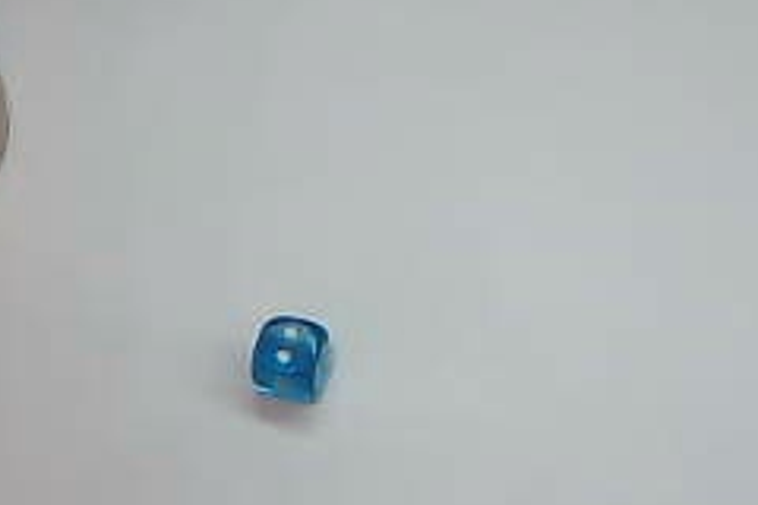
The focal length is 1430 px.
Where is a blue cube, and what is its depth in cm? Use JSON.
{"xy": [295, 351], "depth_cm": 25.2}
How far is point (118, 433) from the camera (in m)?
0.26
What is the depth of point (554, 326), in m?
0.27
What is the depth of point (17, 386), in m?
0.26
